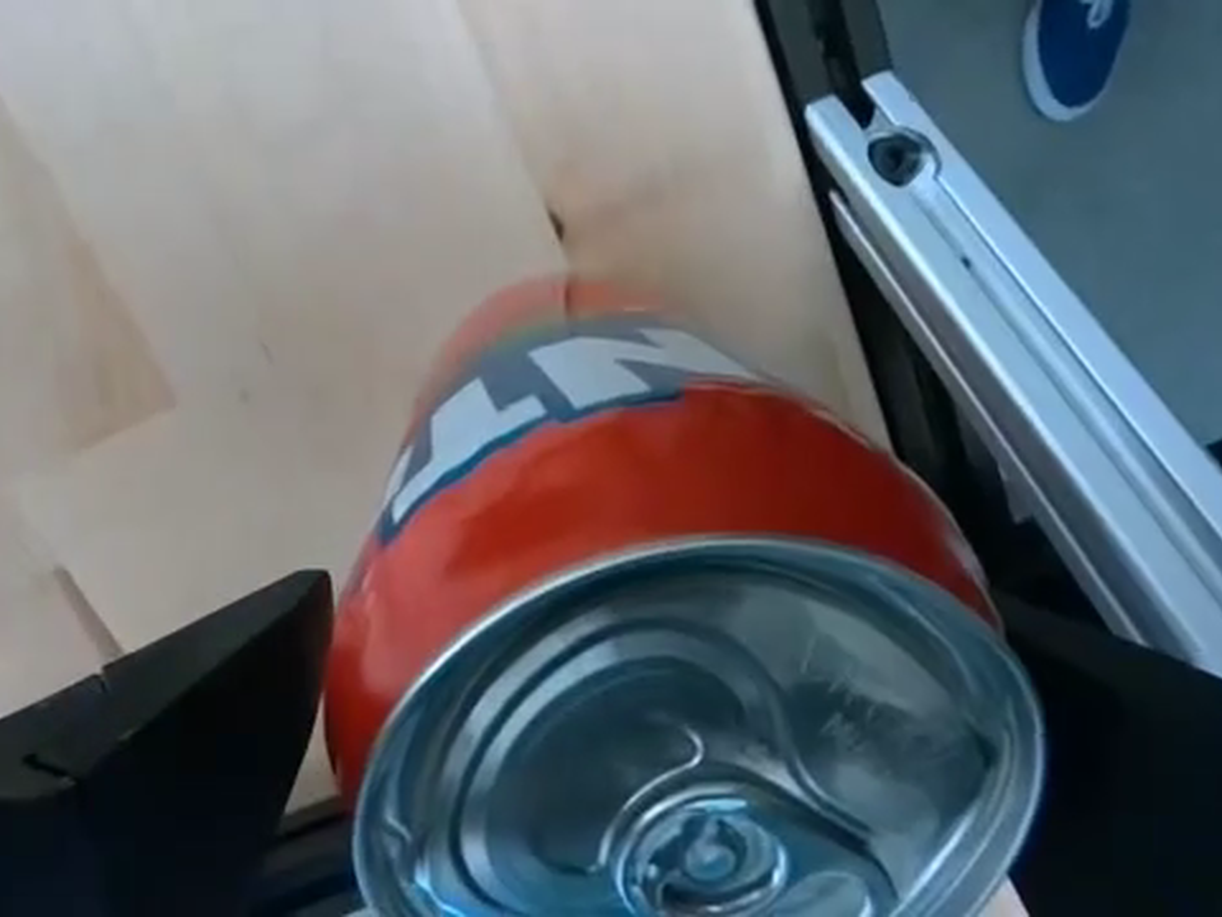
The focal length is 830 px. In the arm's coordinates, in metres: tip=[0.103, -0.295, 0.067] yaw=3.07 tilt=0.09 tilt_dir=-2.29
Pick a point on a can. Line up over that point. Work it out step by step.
Can: at (686, 711)
Where the gripper would land: (624, 609)
Error right in the picture ≈ -0.001 m
Error up in the picture ≈ 0.009 m, ignoring height (the point only appears below the landing spot because of the viewpoint)
Picture right, in the arm's axes = (cos(yaw), sin(yaw)) = (cos(3.07), sin(3.07)) = (-0.997, 0.072)
Picture up, in the arm's axes = (-sin(yaw), cos(yaw)) = (-0.072, -0.997)
Move = error right × picture right + error up × picture up = -0.001 × (-0.997, 0.072) + 0.009 × (-0.072, -0.997) = (0.000, -0.009) m
Goal = tip + move = (0.103, -0.295) + (0.000, -0.009) = (0.103, -0.304) m
Length of the move = √(0.000² + (-0.009)²) = 0.009 m
Lined up before the move (within 0.02 m)? 0.009 < 0.02, so yes
